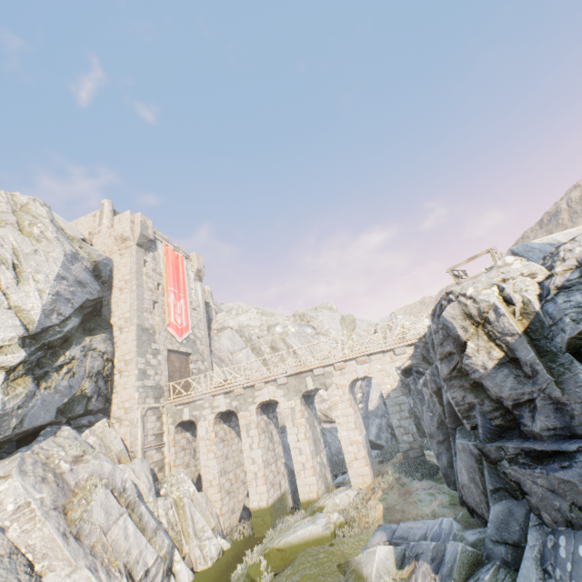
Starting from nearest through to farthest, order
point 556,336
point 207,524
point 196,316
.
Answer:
point 556,336 < point 207,524 < point 196,316

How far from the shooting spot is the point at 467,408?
31.0 feet

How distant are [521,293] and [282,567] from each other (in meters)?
12.4

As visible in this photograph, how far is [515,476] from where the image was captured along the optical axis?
7.50 metres

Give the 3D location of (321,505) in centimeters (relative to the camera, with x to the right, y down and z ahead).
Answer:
(154, 1083, 1471)

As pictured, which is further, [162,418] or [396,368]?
[162,418]

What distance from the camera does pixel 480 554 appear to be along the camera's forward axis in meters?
7.83

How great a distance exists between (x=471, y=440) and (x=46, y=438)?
56.0ft

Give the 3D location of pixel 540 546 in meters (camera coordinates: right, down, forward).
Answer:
(5.77, 5.90, 6.73)

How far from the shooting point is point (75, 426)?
1600 centimetres

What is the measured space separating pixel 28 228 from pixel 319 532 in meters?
20.9

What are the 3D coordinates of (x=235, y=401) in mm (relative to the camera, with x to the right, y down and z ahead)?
(-3628, 7167, 18875)

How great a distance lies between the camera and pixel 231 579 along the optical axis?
11.8m

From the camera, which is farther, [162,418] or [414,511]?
[162,418]

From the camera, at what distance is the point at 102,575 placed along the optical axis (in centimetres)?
1038

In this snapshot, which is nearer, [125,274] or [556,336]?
[556,336]

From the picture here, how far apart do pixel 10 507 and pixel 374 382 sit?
28.4 m

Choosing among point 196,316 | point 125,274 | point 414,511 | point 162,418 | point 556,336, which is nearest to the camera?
point 556,336

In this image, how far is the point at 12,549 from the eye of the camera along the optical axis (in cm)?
959

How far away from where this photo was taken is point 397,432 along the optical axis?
15664 millimetres

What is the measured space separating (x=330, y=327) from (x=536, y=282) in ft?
107

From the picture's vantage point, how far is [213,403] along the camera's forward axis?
63.3 feet

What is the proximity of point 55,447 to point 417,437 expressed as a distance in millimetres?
17188
